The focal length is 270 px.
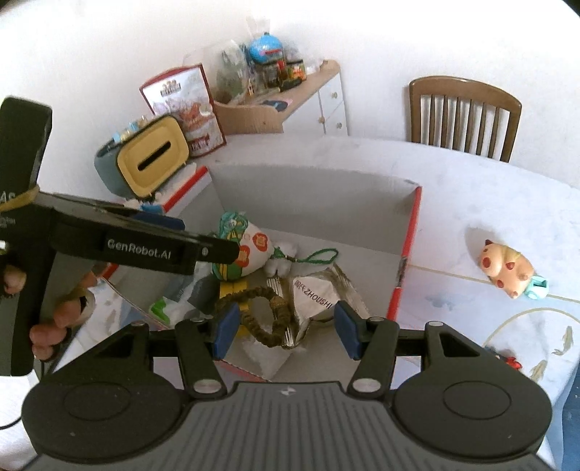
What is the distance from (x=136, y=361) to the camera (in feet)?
0.198

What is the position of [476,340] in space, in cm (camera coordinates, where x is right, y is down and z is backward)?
(19.9, 10.4, -22.0)

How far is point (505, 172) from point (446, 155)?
125 millimetres

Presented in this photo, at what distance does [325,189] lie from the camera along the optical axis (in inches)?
11.79

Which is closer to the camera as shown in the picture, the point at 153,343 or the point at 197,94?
the point at 153,343

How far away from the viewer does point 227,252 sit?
0.622ft

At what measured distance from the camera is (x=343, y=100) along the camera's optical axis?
41.09 inches

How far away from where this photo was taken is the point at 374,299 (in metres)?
0.283

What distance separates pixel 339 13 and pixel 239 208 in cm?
97.5

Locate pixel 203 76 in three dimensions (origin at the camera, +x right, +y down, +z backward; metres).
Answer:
(-0.184, -0.366, -0.501)

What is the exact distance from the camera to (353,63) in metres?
0.929

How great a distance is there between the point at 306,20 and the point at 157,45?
63.0cm

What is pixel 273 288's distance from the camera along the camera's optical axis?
0.286m

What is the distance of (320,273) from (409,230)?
0.343ft

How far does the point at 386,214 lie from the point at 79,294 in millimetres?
296

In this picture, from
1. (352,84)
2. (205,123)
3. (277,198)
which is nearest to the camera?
(277,198)

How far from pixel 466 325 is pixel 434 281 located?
6.7 cm

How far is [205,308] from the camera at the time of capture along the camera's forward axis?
289 millimetres

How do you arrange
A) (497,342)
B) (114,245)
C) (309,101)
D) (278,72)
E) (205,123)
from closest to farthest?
(114,245) < (497,342) < (205,123) < (309,101) < (278,72)

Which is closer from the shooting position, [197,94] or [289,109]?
[197,94]

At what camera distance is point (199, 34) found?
2.284ft

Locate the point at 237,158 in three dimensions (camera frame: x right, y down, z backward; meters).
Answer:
(-0.110, -0.183, -0.576)

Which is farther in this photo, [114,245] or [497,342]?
[497,342]
